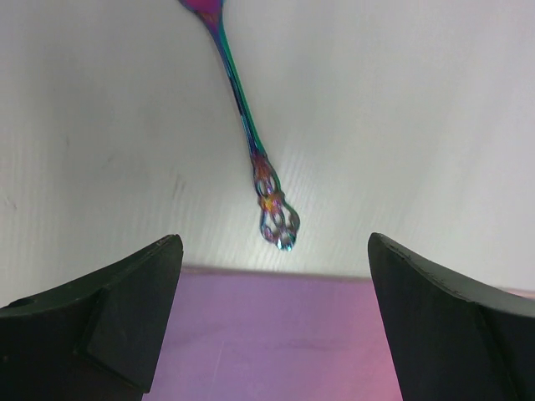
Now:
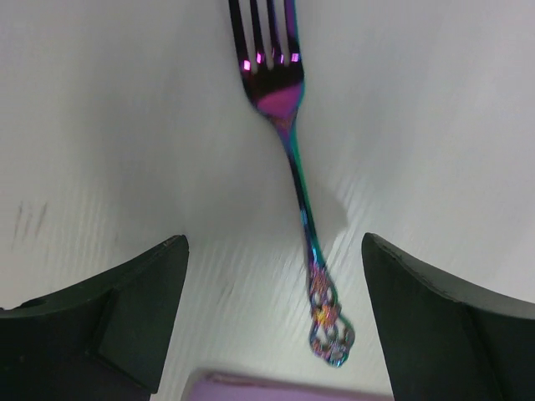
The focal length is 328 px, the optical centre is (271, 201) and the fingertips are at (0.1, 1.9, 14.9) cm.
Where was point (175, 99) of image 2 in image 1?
out of view
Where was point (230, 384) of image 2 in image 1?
[193, 274]
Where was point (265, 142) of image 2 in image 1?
[197, 37]
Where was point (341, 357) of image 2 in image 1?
[290, 241]
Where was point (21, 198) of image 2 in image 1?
out of view
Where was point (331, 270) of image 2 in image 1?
[271, 158]
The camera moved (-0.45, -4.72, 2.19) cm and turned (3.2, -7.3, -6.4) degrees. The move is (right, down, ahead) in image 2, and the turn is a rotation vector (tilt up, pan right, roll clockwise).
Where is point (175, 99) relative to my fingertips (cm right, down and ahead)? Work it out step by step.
Same point in image 1: out of view, so can't triangulate
Depth ≈ 13.2 cm
Right of the camera = (x − centre x) × depth / focal length = (175 − 271) × 13.2 / 328 = -3.9 cm
Down from the camera = (y − centre y) × depth / focal length = (99 − 201) × 13.2 / 328 = -4.1 cm
Offset = (right, down, depth) − fingertips = (-3.9, -4.1, 13.2) − (0.1, 1.9, 14.9) = (-4.0, -6.0, -1.7) cm
Would closing now pinch that exact spot? no
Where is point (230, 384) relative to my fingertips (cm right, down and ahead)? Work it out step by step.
Same point in image 1: (193, 274)
Lens distortion: small
Without the rotation = (193, 274) rotated by (-3.2, 7.3, 6.4) degrees = (227, 285)
Parallax in y = 285 − 384 = -99 px
Pixels from centre = 285 − 201 = 84 px
Depth = (focal length × move down − pixels from centre × move ahead) / parallax = (328 × (-4.72) − 84 × 2.19) / (-99) = (-1548.16 − 183.96) / (-99) = -1732.12 / (-99) = 17.5 cm
Right of the camera = (x − centre x) × depth / focal length = (230 − 271) × 17.5 / 328 = -2.2 cm
Down from the camera = (y − centre y) × depth / focal length = (384 − 201) × 17.5 / 328 = 9.8 cm
Offset = (right, down, depth) − fingertips = (-2.2, 9.8, 17.5) − (0.1, 1.9, 14.9) = (-2.3, 7.9, 2.6) cm
Would closing now pinch that exact spot? no
